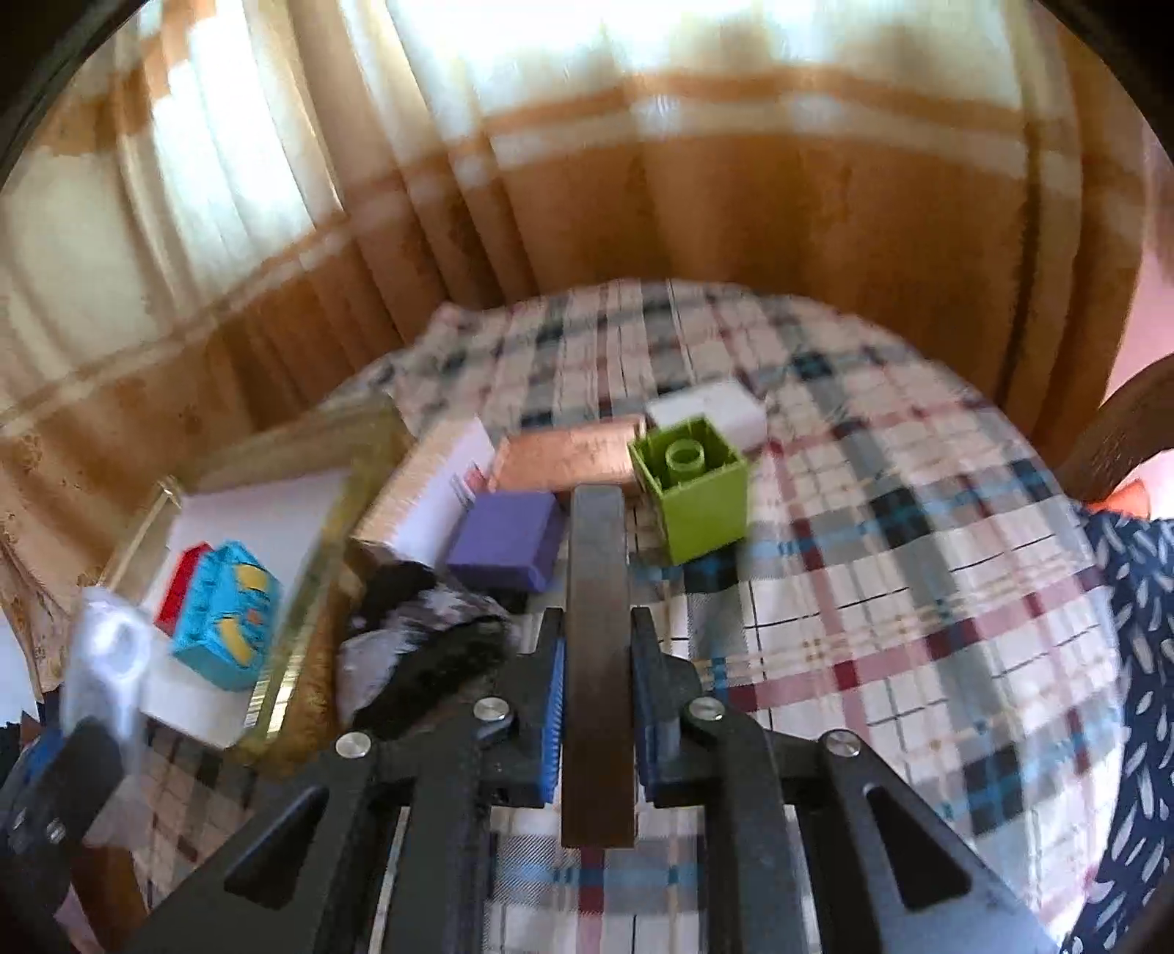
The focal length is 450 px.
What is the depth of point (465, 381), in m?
0.31
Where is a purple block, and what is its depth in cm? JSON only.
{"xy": [506, 539], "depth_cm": 17.3}
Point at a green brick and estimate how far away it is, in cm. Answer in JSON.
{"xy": [693, 492], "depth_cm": 14.0}
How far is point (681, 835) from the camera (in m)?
0.10
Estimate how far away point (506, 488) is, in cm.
19.8
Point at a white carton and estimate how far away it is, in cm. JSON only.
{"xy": [440, 484], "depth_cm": 17.8}
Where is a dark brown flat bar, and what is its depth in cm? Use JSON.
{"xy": [598, 646], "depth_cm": 10.1}
